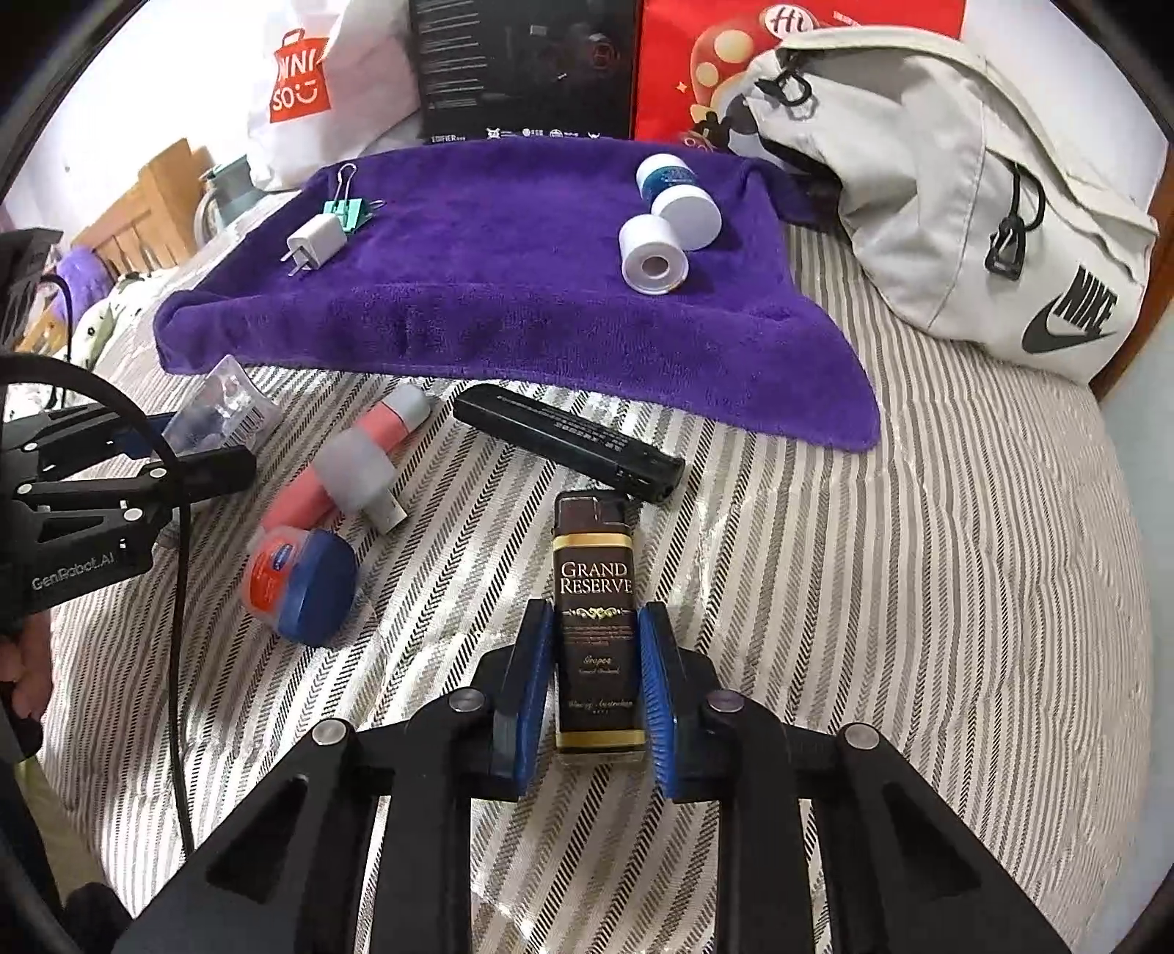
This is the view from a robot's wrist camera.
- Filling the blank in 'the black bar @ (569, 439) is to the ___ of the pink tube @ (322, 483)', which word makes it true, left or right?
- Right.
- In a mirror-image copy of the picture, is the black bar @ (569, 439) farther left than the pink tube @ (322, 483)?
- Yes.
